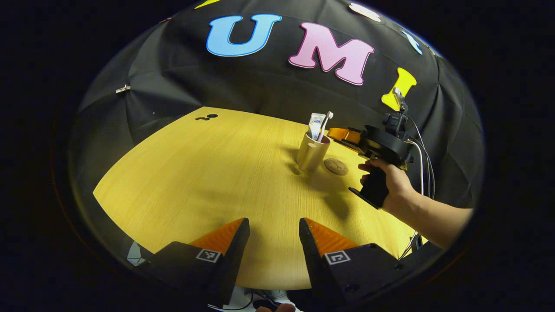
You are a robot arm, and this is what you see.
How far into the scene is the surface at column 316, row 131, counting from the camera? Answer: That's 36 cm.
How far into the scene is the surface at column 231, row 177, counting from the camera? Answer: That's 31 cm.
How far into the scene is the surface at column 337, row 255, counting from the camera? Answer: That's 7 cm.
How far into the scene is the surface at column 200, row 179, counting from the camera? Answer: That's 28 cm.
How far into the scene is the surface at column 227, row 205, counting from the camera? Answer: That's 24 cm.
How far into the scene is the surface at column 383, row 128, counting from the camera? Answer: That's 60 cm.
